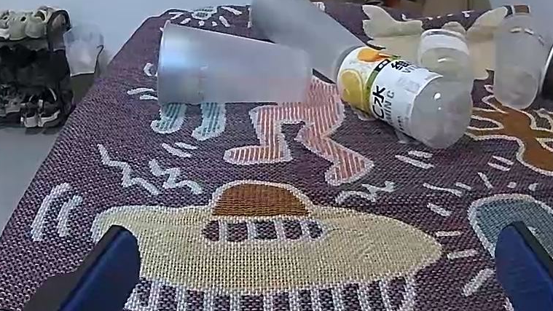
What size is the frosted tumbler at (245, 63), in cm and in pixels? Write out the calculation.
Physical span ~ 15.3 cm
Edge pixels: (159, 63), (310, 63)
Apparent span = 310 - 159 = 151 px
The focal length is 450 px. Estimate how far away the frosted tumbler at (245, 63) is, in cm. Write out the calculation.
Depth = focal length * physical span / apparent span = 450 * 15.3 / 151 = 45.6 cm
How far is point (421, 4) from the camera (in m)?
1.13
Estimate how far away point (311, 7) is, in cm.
57.7
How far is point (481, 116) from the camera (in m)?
0.46
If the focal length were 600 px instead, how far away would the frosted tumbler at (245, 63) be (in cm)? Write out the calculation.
Depth = focal length * physical span / apparent span = 600 * 15.3 / 151 = 60.8 cm
